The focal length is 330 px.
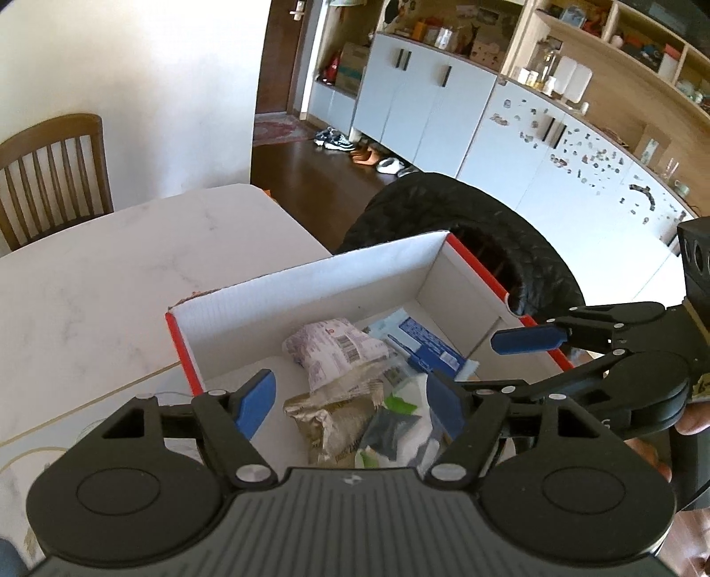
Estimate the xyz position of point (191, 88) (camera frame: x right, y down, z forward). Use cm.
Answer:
(-52.1, -67.9, 83.6)

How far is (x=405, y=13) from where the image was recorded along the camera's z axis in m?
1.711

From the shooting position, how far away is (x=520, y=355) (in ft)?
0.973

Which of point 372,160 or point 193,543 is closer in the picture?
point 193,543

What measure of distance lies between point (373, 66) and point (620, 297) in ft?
7.037

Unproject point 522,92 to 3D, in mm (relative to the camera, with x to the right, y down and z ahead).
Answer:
(882, -1056, 1315)

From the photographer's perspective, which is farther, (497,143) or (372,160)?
(372,160)

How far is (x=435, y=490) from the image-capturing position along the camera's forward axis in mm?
54

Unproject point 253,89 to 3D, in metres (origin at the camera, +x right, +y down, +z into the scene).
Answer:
(-0.351, -0.737, 0.981)

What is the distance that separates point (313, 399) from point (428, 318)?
7.79 inches

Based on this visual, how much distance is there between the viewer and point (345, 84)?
2221 millimetres

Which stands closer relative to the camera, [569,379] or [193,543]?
[193,543]

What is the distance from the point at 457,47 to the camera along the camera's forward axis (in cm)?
161.8

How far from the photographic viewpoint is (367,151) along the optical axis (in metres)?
2.364

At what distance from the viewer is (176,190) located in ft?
3.538

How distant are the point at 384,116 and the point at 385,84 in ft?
0.798

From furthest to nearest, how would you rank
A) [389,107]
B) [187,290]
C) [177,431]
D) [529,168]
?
[389,107]
[529,168]
[187,290]
[177,431]

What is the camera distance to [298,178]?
6.656ft

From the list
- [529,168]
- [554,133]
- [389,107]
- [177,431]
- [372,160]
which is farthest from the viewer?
[372,160]

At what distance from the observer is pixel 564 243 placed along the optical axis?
4.841 feet

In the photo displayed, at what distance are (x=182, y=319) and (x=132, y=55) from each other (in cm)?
98.2

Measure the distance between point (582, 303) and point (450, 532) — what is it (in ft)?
1.913

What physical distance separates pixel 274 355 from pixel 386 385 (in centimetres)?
11.7
